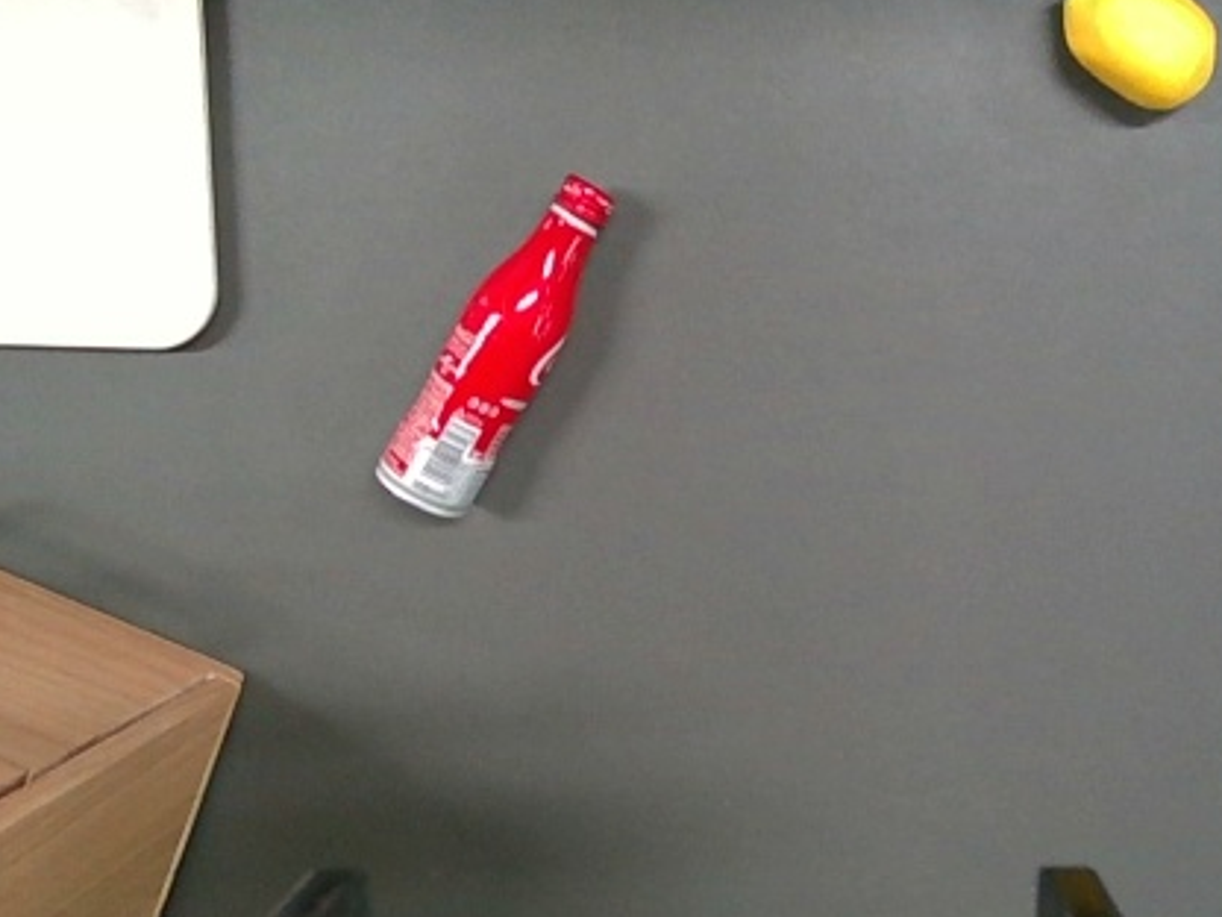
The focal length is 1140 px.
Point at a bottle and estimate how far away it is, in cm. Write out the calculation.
Location: (509, 330)
Opposite edges: (413, 503), (593, 185)
Size in the image = sqrt((593 - 413)^2 + (503 - 185)^2) = 365 px
True size: about 18.7 cm
Depth = focal length * true size / size in the image = 1140 * 18.7 / 365 = 58.4 cm
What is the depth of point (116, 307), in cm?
62.1
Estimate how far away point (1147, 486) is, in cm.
62.8
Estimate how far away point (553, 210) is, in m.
0.575
